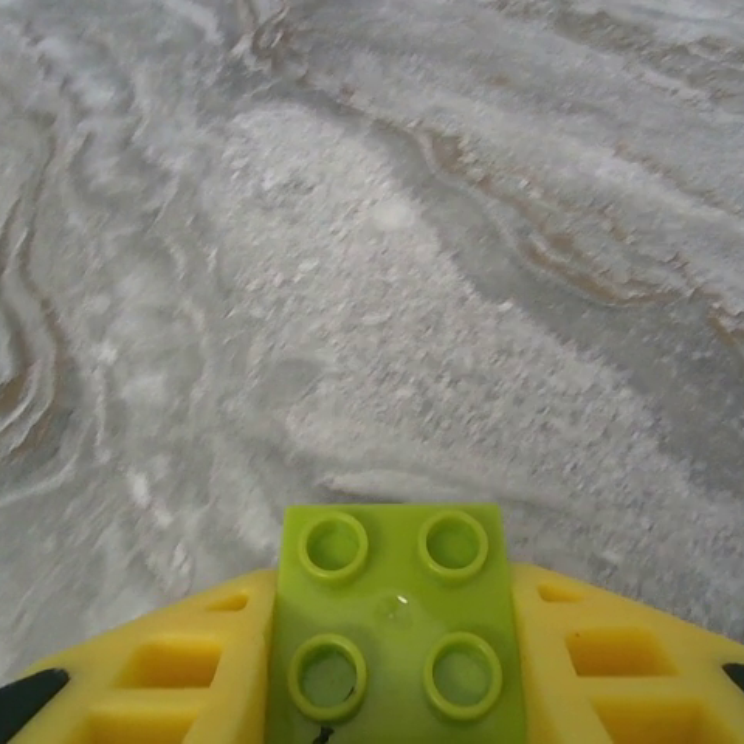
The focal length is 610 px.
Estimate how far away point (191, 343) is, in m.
0.130
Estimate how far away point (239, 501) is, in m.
0.109
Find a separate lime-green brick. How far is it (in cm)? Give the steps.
Pixel: (394, 647)
Edges: (275, 623), (513, 623)
Size in pixels = 513 - 275 = 238 px
Physical size: about 3.0 cm
Distance from the camera = focal length * physical size / size in pixels = 610 * 3.0 / 238 = 7.7 cm
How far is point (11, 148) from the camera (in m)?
0.171
